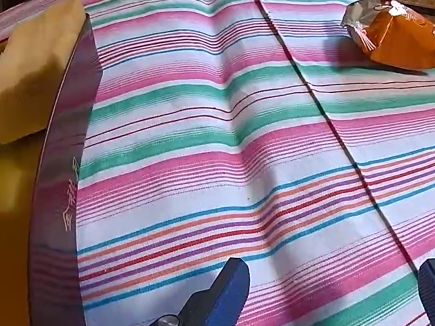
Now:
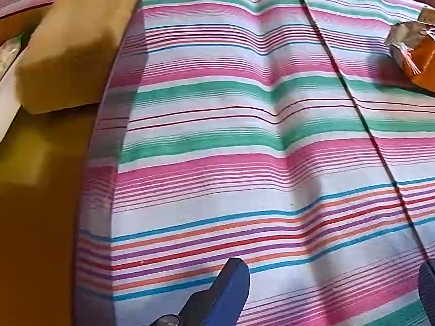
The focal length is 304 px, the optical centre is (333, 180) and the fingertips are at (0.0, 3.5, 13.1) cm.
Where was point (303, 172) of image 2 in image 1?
[257, 164]
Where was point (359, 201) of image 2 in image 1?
[316, 187]
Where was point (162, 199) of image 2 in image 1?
[120, 208]
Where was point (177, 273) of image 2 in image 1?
[139, 277]
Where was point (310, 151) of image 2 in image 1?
[264, 142]
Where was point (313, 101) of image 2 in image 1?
[266, 92]
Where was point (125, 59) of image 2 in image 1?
[75, 80]
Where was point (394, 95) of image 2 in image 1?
[354, 75]
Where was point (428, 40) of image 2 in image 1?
[383, 14]
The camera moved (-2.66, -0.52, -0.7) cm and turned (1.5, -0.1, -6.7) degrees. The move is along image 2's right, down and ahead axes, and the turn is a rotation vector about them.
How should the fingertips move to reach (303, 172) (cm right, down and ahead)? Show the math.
Same point in image 1: (257, 164)
Lens distortion: small
With the camera's turn undone = (257, 164) rotated by (-1.5, 0.1, 6.7) degrees = (260, 163)
Parallax in x = 260 - 303 = -43 px
Pixels from centre = 260 - 333 = -73 px
Depth = (focal length * move right - pixels from centre * move ahead) / parallax = (304 * (-2.66) - (-73) * (-0.7)) / (-43) = (-808.64 - 51.1) / (-43) = -859.74 / (-43) = 20.0 cm
Right of the camera = (x - centre x) * depth / focal length = (303 - 333) * 20.0 / 304 = -2.0 cm
Down from the camera = (y - centre y) * depth / focal length = (172 - 180) * 20.0 / 304 = -0.5 cm
From the fingertips = (right, down, depth) - fingertips = (-2.0, -0.5, 20.0) - (0.0, 3.5, 13.1) = (-2.0, -4.0, 6.9) cm
Between the fingers? no
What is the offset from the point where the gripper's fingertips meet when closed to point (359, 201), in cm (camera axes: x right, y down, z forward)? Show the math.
Same point in image 1: (316, 187)
Lens distortion: small
With the camera's turn undone = (316, 187) rotated by (-1.5, 0.1, 6.7) degrees = (315, 193)
Parallax in x = 315 - 359 = -44 px
Pixels from centre = 315 - 333 = -18 px
Depth = (focal length * move right - pixels from centre * move ahead) / parallax = (304 * (-2.66) - (-18) * (-0.7)) / (-44) = (-808.64 - 12.6) / (-44) = -821.24 / (-44) = 18.7 cm
Right of the camera = (x - centre x) * depth / focal length = (359 - 333) * 18.7 / 304 = 1.6 cm
Down from the camera = (y - centre y) * depth / focal length = (201 - 180) * 18.7 / 304 = 1.3 cm
From the fingertips = (right, down, depth) - fingertips = (1.6, 1.3, 18.7) - (0.0, 3.5, 13.1) = (1.6, -2.2, 5.6) cm
Between the fingers? no
